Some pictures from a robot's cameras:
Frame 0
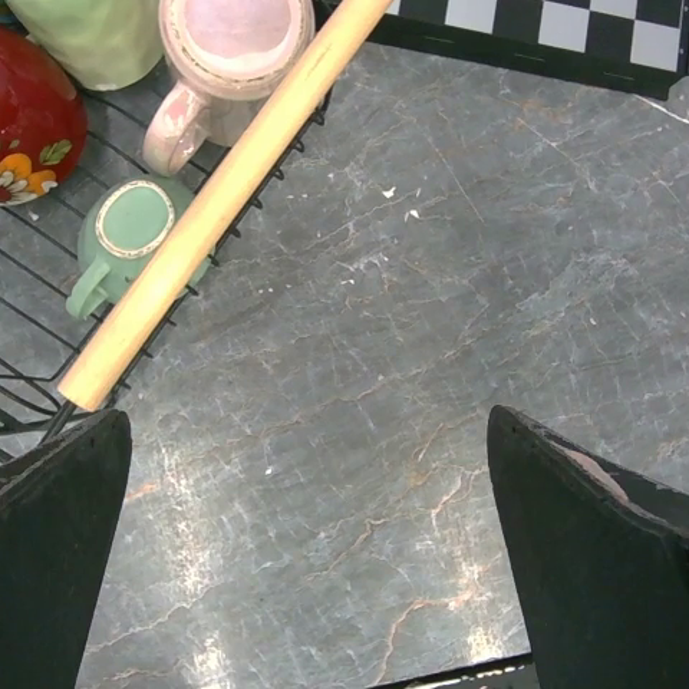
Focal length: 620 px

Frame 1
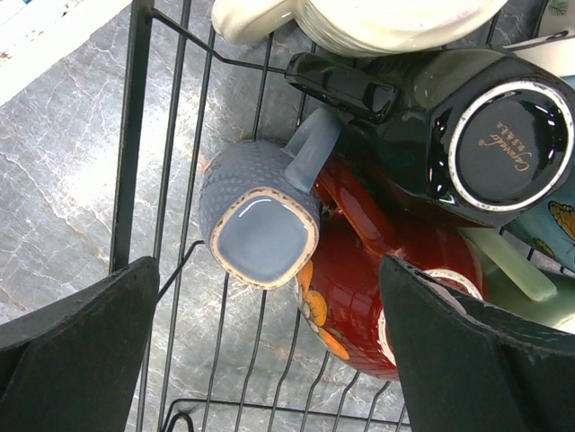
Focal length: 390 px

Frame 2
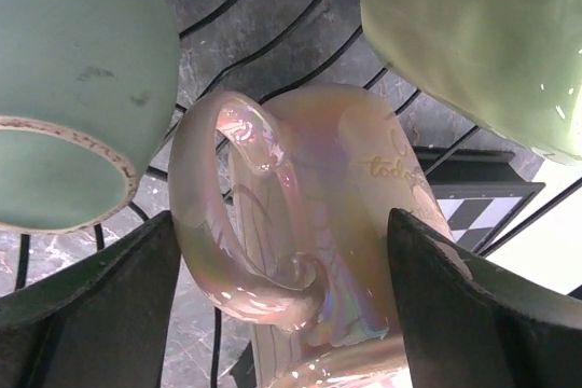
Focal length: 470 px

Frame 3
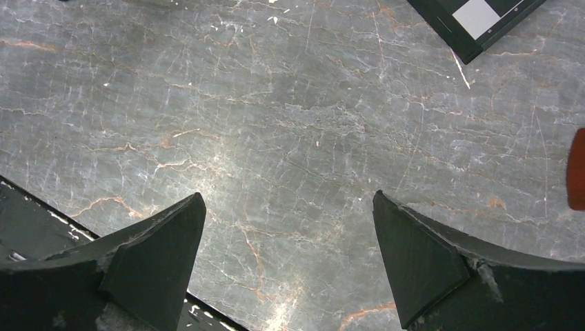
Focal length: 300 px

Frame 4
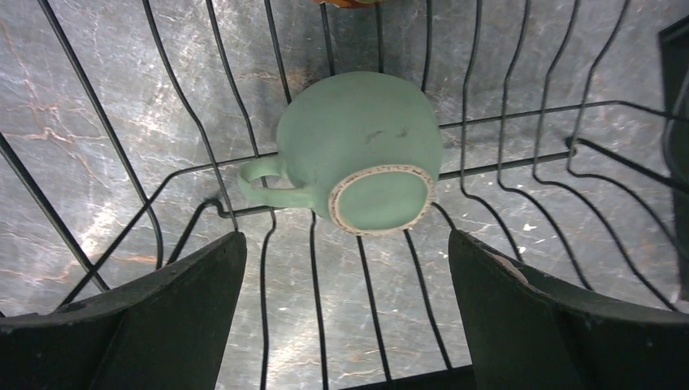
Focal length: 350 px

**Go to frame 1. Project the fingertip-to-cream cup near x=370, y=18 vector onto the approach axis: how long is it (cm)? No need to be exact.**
7

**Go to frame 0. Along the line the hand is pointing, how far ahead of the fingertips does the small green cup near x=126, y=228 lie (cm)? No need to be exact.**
21

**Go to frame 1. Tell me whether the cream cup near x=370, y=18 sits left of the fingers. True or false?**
False.

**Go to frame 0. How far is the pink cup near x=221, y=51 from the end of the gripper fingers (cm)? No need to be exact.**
25

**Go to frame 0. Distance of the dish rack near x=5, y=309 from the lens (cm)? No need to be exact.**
45

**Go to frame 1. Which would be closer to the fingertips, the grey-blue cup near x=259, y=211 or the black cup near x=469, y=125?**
grey-blue cup

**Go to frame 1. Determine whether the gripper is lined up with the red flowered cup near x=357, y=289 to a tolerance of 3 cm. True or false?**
False.

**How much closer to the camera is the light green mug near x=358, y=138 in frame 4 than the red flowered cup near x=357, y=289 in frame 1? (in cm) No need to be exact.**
4

